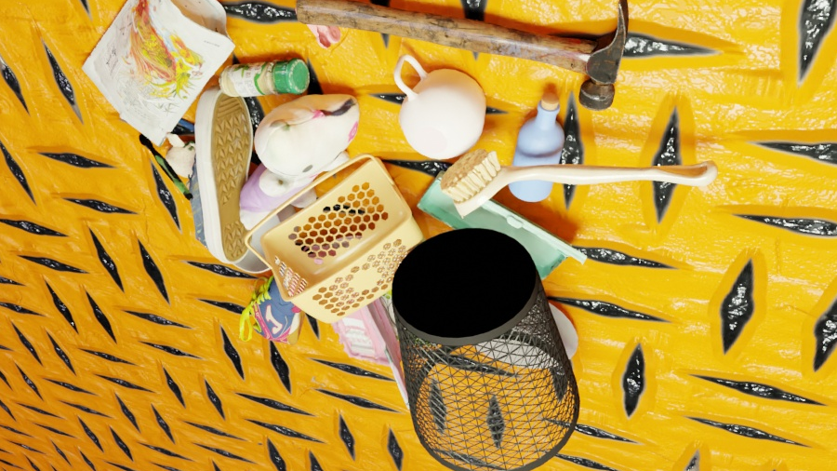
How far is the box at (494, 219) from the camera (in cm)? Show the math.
Opposite edges: (434, 180), (582, 262)
True span ~ 20.1 cm
Apparent span = sqrt((582 - 434)**2 + (262 - 180)**2) = 169 px
Focal length ~ 850 px
Depth = focal length * true span / apparent span = 850 * 20.1 / 169 = 101.1 cm
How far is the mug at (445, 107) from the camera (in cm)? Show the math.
Opposite edges: (440, 68), (439, 160)
True span ~ 9.7 cm
Apparent span = sqrt((440 - 439)**2 + (160 - 68)**2) = 92 px
Depth = focal length * true span / apparent span = 850 * 9.7 / 92 = 89.6 cm
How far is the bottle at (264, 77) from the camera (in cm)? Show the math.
Opposite edges: (219, 81), (309, 75)
True span ~ 10.7 cm
Apparent span = sqrt((309 - 219)**2 + (81 - 75)**2) = 90 px
Depth = focal length * true span / apparent span = 850 * 10.7 / 90 = 101.1 cm
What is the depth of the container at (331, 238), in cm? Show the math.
Opposite edges: (277, 286), (408, 205)
True span ~ 18.6 cm
Apparent span = sqrt((408 - 277)**2 + (286 - 205)**2) = 154 px
Depth = focal length * true span / apparent span = 850 * 18.6 / 154 = 102.7 cm
